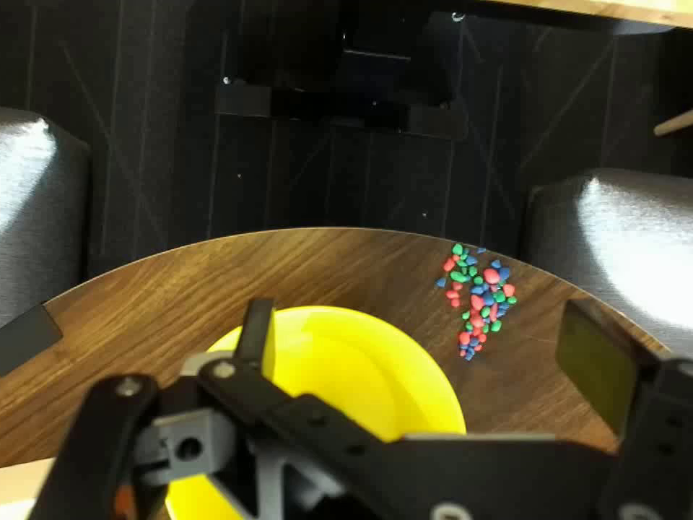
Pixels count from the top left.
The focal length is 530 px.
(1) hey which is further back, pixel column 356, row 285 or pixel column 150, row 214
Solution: Pixel column 150, row 214
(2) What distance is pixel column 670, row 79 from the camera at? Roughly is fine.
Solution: About 1437 millimetres
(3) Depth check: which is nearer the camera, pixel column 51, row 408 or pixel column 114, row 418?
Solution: Pixel column 114, row 418
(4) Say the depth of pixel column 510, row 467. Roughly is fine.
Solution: About 91 millimetres
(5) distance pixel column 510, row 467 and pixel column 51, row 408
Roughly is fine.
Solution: About 345 millimetres
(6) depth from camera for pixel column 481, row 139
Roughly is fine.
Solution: About 1391 millimetres
